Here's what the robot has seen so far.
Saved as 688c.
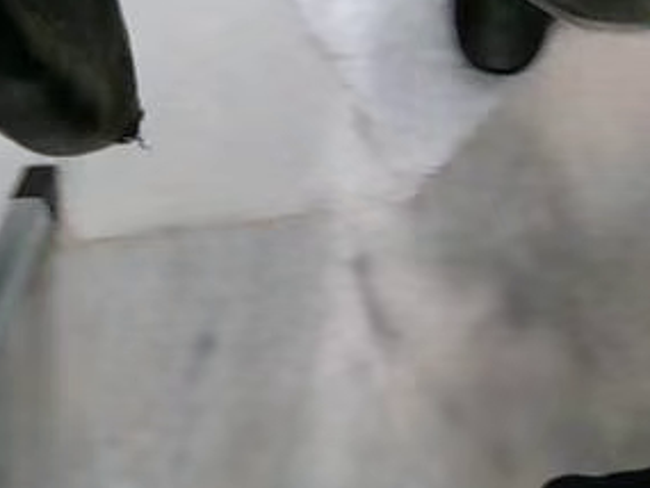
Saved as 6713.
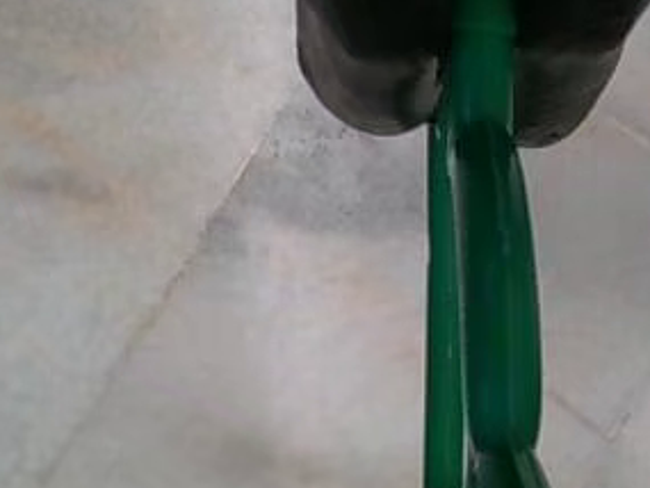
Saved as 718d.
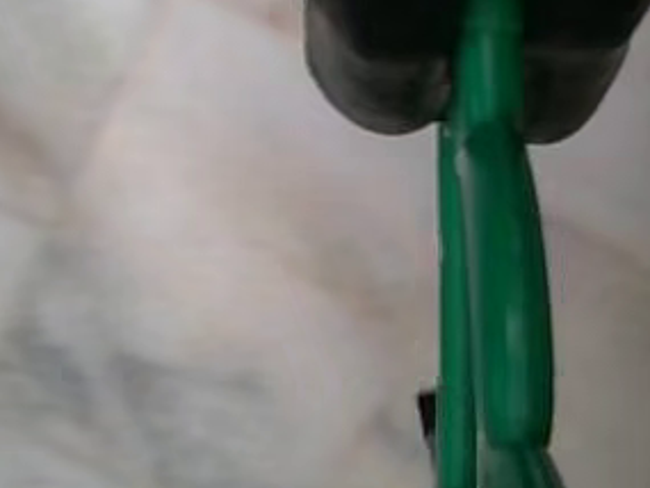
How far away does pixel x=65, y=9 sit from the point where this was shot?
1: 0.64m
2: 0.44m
1
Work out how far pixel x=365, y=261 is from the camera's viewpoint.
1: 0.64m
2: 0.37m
1
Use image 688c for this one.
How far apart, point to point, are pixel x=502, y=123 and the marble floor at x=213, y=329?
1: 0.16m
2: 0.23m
2
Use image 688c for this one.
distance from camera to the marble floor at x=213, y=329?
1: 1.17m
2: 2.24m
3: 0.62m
3
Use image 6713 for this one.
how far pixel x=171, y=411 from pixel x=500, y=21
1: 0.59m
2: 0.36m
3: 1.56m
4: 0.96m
1
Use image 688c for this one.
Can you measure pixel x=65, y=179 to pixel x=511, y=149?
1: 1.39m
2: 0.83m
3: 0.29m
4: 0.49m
3
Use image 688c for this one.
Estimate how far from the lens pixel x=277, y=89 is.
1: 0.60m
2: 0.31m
1
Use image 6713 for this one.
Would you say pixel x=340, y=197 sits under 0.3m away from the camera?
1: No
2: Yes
1
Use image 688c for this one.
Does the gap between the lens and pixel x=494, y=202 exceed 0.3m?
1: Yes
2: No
1
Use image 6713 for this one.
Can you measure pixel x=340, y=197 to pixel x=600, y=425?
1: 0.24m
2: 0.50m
1
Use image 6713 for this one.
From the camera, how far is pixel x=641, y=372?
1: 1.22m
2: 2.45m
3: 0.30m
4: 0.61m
4
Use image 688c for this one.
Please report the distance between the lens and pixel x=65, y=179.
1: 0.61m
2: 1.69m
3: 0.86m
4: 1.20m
1
